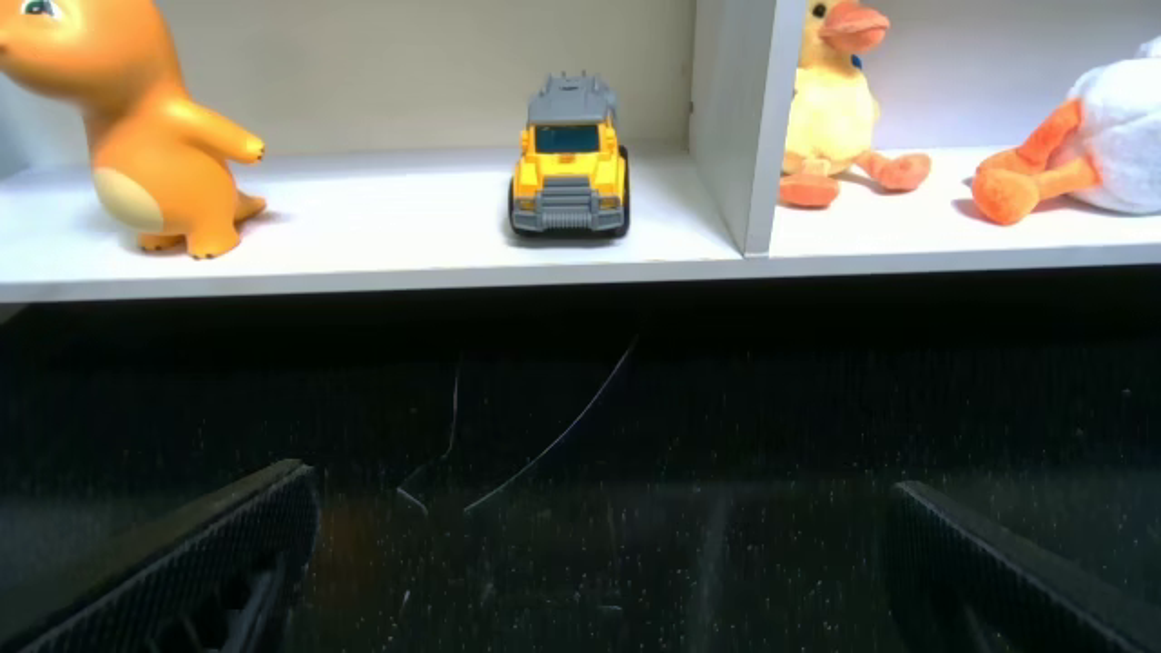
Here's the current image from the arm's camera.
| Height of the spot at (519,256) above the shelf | 0 inches |
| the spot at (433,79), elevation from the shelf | 2 inches |
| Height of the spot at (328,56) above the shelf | 3 inches |
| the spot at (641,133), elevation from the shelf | 0 inches |
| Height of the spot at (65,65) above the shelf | 4 inches |
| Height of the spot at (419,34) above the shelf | 3 inches |
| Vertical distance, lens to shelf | 6 inches |
